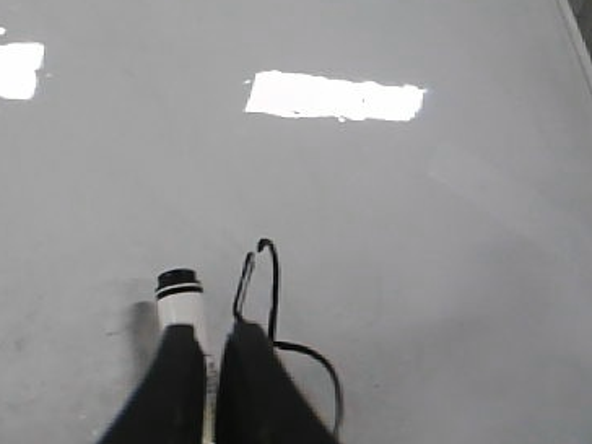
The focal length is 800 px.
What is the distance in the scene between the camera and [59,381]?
229mm

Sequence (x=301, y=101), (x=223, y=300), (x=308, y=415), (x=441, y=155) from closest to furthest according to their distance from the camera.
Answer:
(x=308, y=415), (x=223, y=300), (x=301, y=101), (x=441, y=155)

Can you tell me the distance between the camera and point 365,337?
0.361 meters

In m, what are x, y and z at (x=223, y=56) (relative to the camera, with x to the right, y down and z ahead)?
(-0.030, -0.069, 0.328)

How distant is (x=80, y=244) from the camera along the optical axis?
0.246m

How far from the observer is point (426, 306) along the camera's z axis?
40.5 centimetres

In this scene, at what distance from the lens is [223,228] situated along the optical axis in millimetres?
304

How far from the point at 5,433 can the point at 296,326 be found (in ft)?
0.453

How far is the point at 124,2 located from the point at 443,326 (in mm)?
225

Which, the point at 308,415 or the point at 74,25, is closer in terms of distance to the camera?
the point at 308,415

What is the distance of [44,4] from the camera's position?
10.26 inches

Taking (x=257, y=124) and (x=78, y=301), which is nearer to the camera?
(x=78, y=301)

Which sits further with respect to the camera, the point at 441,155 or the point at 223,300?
the point at 441,155

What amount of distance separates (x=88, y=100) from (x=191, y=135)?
0.153 ft

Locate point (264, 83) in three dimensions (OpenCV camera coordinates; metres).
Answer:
(-0.014, -0.060, 0.345)

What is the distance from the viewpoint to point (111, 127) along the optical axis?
0.882 feet

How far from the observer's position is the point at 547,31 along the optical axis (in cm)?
60.7

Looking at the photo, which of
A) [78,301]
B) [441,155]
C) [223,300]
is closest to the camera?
[78,301]

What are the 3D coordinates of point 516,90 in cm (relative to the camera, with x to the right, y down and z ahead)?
(14.4, -8.7, 54.1)

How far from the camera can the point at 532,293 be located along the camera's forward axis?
49.0cm

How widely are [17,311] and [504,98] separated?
38.3 centimetres

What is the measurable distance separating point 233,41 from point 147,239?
0.360ft

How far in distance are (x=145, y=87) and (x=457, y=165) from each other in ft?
0.749
